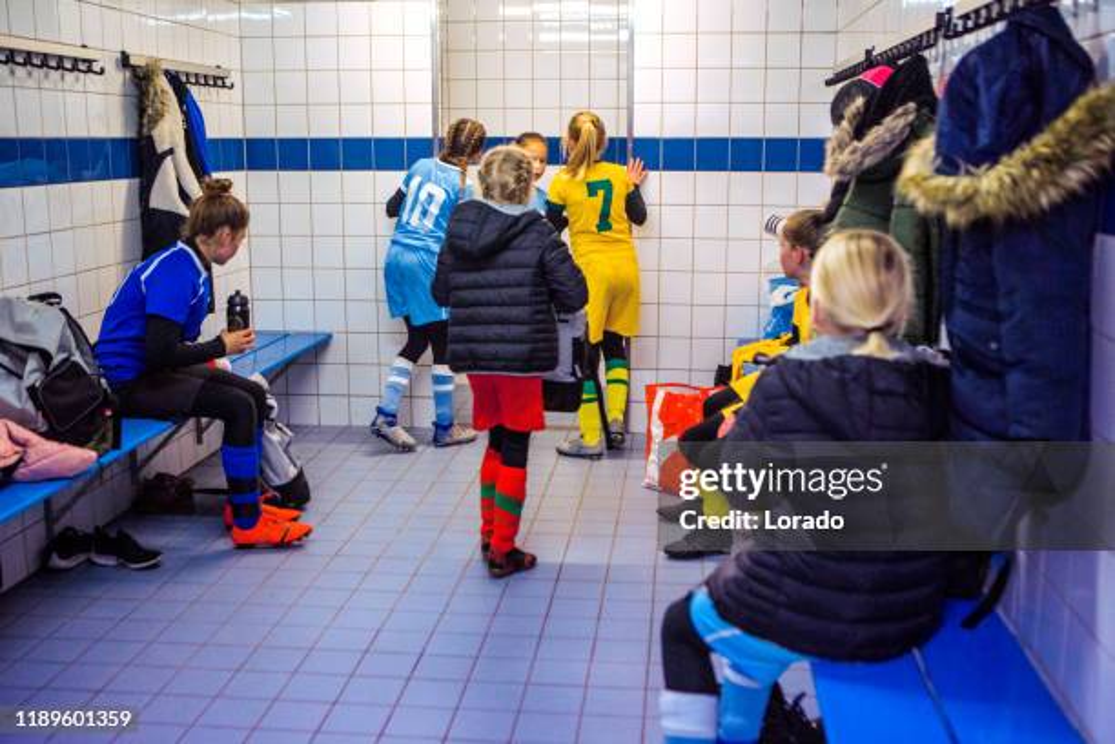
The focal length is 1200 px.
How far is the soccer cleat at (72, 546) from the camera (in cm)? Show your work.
Edges: (47, 550), (92, 550)
Physical span ~ 16.8 cm
Apparent span = 92 - 47 = 45 px
Distance from the camera = focal length * physical span / apparent span = 1200 * 16.8 / 45 = 448.0 cm
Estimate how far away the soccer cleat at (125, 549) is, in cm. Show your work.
Edges: (91, 544), (161, 554)
Physical span ~ 27.4 cm
Apparent span = sqrt((161 - 91)**2 + (554 - 544)**2) = 71 px
Distance from the camera = focal length * physical span / apparent span = 1200 * 27.4 / 71 = 463.1 cm
